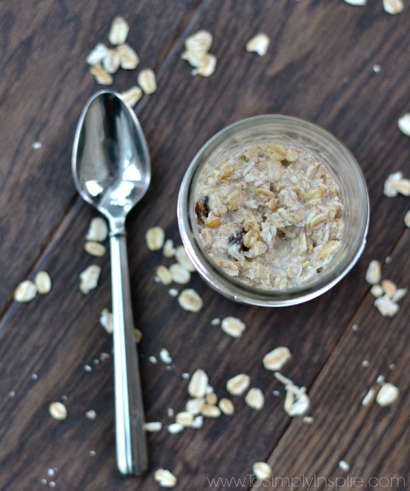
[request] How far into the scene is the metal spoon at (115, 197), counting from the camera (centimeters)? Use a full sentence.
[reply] In this image, the depth of the metal spoon at (115, 197) is roughly 38.5cm.
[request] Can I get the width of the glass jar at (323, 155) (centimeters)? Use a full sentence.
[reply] The glass jar at (323, 155) measures 7.7cm across.
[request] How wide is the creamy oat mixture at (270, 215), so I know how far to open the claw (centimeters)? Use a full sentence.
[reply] The creamy oat mixture at (270, 215) measures 6.2cm across.
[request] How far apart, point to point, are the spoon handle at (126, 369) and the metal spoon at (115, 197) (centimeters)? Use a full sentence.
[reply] The spoon handle at (126, 369) and the metal spoon at (115, 197) sit about 7.4cm from each other.
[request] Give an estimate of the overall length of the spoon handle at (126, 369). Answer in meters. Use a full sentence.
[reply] The longest visible dimension of the spoon handle at (126, 369) is 0.101m.
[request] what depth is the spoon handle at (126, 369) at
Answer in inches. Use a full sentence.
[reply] The spoon handle at (126, 369) has a depth from the camera of 14.8in.
